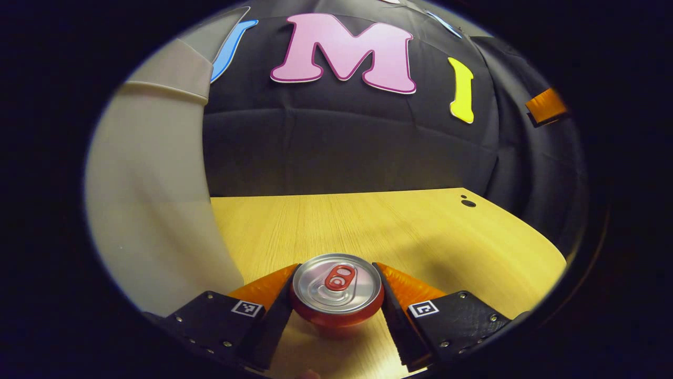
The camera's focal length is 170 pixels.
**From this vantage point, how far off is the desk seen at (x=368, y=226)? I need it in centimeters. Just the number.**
32.9

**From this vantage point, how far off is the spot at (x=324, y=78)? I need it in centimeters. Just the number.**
29.4

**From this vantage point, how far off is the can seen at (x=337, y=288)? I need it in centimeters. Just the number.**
9.4

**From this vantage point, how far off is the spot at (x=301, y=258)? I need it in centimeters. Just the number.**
23.9

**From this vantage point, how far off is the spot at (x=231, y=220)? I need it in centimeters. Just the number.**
31.9

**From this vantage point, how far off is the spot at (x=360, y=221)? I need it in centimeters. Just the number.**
34.8

